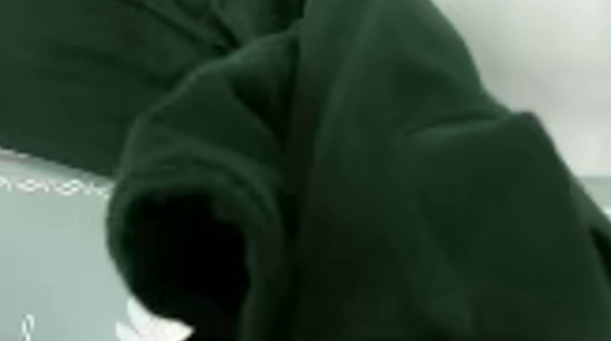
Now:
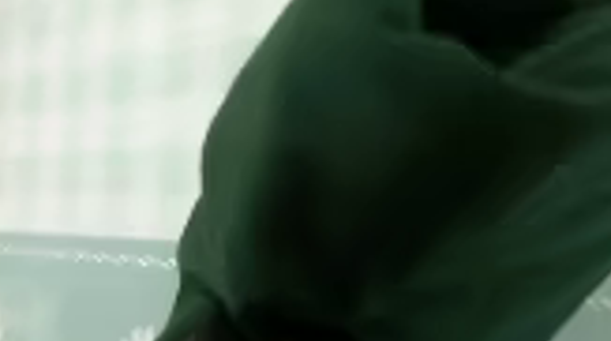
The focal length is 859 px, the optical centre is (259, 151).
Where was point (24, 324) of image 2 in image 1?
out of view
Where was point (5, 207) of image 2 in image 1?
out of view
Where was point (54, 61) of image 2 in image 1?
out of view
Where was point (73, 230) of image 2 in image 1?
out of view
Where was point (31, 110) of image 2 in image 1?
out of view
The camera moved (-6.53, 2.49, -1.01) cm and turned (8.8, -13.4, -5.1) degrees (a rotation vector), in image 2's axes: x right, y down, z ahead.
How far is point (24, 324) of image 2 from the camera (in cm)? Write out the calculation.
Same point in image 1: out of view, so can't triangulate
Depth by eye ≈ 86.9 cm
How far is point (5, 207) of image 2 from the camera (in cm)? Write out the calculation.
Same point in image 1: out of view, so can't triangulate
Depth by eye ≈ 90.1 cm
